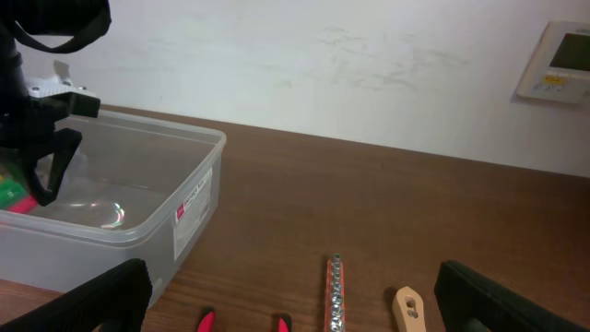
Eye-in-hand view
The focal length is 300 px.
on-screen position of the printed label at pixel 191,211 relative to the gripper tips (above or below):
above
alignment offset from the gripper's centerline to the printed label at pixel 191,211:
10 cm left, then 8 cm down
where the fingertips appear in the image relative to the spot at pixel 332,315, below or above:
above
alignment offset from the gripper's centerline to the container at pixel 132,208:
20 cm left, then 13 cm down
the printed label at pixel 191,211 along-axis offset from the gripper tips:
16 cm
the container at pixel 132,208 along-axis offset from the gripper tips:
24 cm
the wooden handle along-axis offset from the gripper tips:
13 cm
